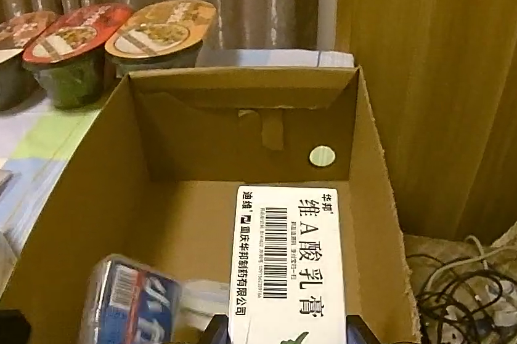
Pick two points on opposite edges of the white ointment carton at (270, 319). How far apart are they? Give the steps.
Real size ~ 3.5 cm
Endpoints: (228, 319), (346, 319)
Apparent size = 346 - 228 = 118 px
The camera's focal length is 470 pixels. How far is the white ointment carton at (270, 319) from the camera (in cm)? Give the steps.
Depth = focal length * real size / apparent size = 470 * 3.5 / 118 = 13.9 cm
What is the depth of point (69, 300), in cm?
28.8
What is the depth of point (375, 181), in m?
0.314
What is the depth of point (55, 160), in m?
0.509
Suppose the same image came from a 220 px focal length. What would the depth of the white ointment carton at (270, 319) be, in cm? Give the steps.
Depth = focal length * real size / apparent size = 220 * 3.5 / 118 = 6.5 cm
